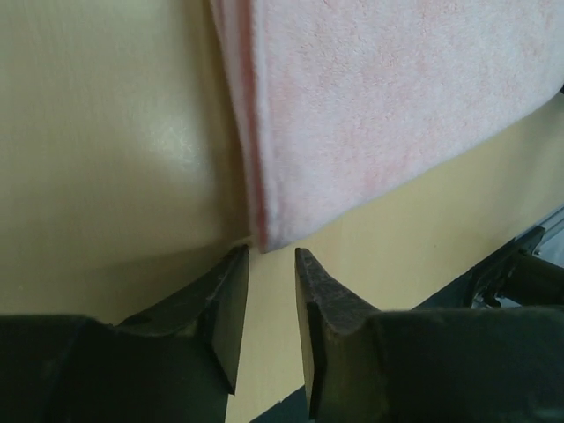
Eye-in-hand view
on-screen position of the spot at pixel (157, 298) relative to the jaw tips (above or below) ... below
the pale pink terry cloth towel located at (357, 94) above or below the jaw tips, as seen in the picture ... above
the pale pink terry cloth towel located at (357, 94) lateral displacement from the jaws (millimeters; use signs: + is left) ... -38
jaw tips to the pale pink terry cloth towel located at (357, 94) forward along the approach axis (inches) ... 2.1
